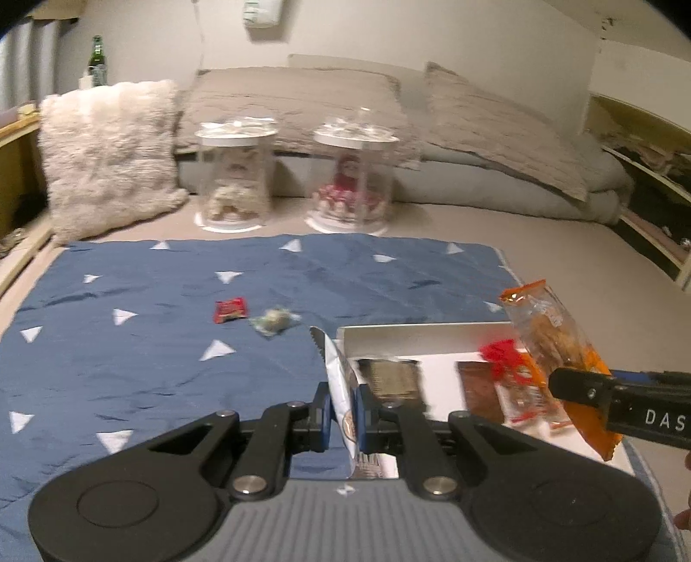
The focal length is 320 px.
[request] Going by depth from the camera, is the pale-green wrapped sweet at pixel <273, 320> the nearer one relative to the flat silver foil snack packet at pixel <341, 389>? Return a boolean.
[reply] false
[request] What's the z-distance of the point at <162, 358> from the camera, in centimetres?
[reply] about 36.8 cm
[request] Can you tell how far the small red wrapper at pixel <230, 309> is from the camera, in centimetres?
[reply] about 43.6 cm
[request] How far off is the flat silver foil snack packet at pixel <341, 389> from the small red wrapper at pixel <230, 309>, in centimetres?
[reply] about 34.9 cm
[request] Find the depth of the blue triangle-print cloth at pixel <130, 346>. Give it in centimetres.
[reply] about 36.7 cm
[request] Depth estimate for the point at <156, 514>, please. Give it in centimetres.
[reply] about 4.4 cm
[request] is the camera less than 100 cm away from the point at <174, 168>
Return a boolean.
[reply] true
